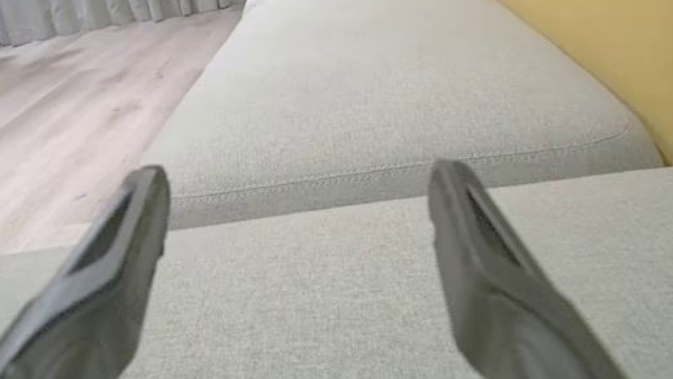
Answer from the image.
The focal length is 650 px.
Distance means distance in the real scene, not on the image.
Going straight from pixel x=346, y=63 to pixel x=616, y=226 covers 50.7 cm.
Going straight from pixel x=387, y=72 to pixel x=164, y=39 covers 250.7 cm.
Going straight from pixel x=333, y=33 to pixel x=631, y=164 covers 53.8 cm.
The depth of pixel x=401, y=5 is 117.2 cm.
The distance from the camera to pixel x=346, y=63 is 85.4 cm.
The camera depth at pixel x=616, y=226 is 41.2 cm.
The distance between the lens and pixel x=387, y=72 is 79.0 cm.
